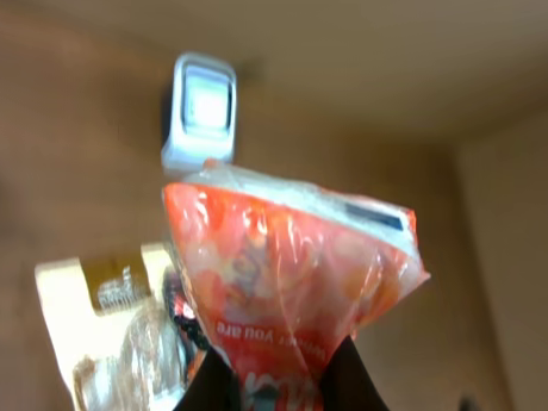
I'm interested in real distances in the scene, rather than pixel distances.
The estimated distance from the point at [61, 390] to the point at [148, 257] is one hundred sixty-two millimetres.
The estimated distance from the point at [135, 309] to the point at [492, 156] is eight hundred sixty-six millimetres.
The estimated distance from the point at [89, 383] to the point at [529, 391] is eight hundred eighty-four millimetres.
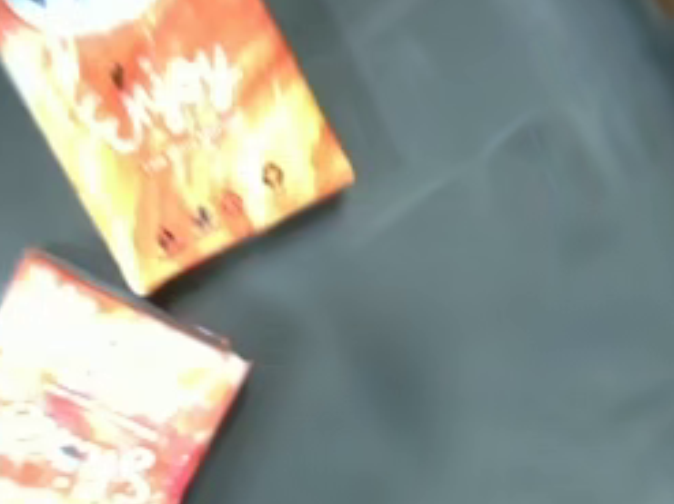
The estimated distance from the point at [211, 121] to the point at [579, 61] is ninety-two millimetres.
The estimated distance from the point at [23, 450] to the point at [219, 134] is seventy-six millimetres.
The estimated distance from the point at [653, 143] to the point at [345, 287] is seventy-eight millimetres.
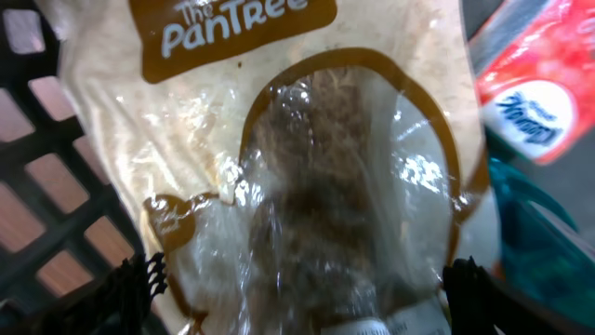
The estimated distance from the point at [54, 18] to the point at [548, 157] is two hundred six millimetres.
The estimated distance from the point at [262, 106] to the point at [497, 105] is eighty-eight millimetres.
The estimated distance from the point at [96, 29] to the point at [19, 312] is one hundred five millimetres.
